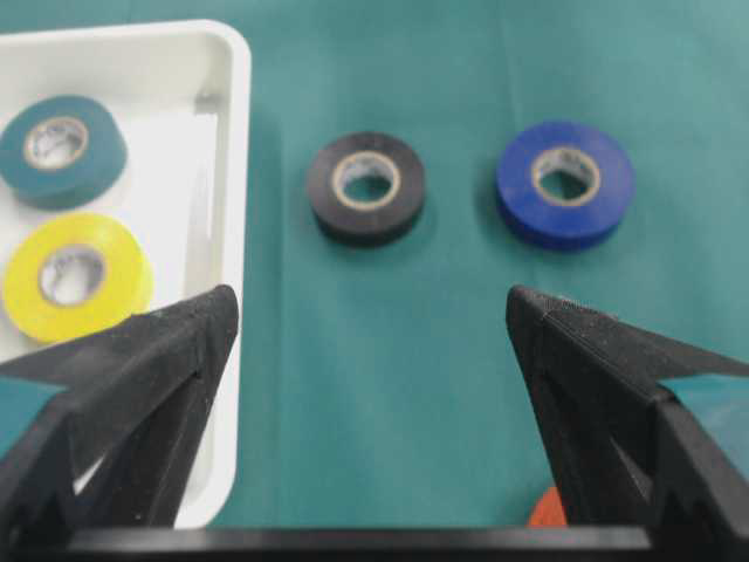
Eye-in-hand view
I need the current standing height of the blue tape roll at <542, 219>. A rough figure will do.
19mm.
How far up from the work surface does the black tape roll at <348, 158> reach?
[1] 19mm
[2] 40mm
1
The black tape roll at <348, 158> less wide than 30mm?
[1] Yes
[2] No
2
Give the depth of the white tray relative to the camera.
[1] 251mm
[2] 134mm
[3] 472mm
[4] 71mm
3
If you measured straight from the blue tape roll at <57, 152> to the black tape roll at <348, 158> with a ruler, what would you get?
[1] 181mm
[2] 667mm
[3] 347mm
1
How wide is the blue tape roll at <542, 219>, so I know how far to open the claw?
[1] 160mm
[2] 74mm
2
